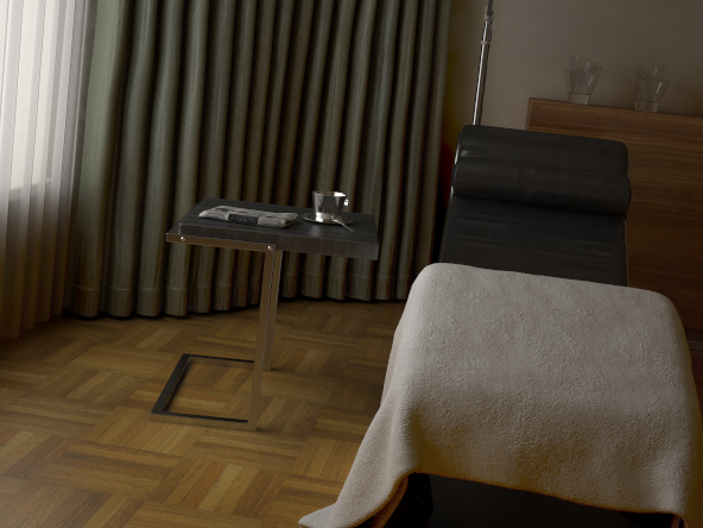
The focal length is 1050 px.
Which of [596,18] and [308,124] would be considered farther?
[596,18]

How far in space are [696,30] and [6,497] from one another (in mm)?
3334

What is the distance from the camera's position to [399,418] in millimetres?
2126

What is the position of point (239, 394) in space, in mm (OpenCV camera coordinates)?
(-321, 368, 3053)

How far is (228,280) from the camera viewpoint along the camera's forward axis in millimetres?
3859

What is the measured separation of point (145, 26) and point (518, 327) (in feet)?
5.95

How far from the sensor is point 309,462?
262 cm

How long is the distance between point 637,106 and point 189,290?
1892 mm

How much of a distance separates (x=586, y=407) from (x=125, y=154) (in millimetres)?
2010

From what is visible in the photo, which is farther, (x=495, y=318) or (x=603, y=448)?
(x=495, y=318)

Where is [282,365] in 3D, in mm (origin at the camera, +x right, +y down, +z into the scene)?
(-219, 317, 3363)

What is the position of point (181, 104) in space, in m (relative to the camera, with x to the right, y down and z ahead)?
(-0.60, -0.56, 3.63)

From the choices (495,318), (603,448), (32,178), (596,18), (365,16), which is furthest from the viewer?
(596,18)

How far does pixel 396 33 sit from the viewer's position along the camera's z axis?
4.10 metres

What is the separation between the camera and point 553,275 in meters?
3.20

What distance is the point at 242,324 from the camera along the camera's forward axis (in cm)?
380

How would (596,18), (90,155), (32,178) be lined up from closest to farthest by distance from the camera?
1. (32,178)
2. (90,155)
3. (596,18)

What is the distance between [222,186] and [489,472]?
1.97 metres

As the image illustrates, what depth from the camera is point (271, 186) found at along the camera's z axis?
3.94 meters

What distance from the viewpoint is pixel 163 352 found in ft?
11.0

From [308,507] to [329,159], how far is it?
1.97 m

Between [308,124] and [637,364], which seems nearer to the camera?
[637,364]

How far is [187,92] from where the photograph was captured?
360 cm
